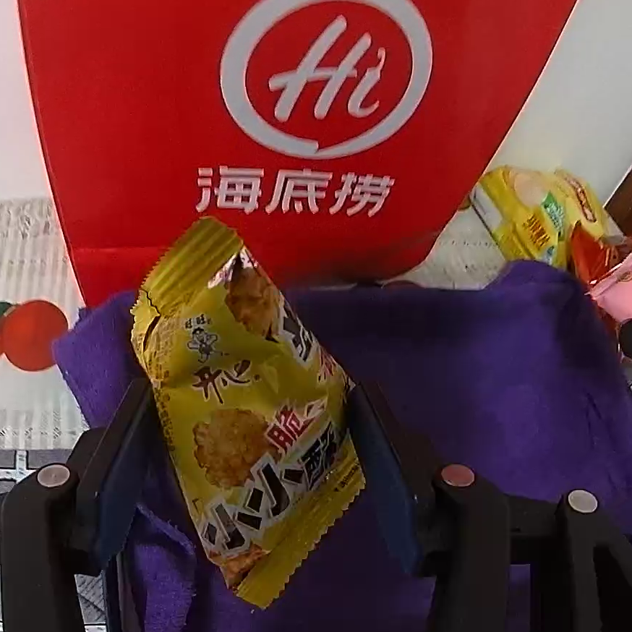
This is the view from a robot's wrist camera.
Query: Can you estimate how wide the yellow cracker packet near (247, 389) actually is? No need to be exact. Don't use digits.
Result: five centimetres
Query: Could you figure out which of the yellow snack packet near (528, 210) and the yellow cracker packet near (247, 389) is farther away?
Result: the yellow snack packet
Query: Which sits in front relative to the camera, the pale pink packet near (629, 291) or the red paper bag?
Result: the red paper bag
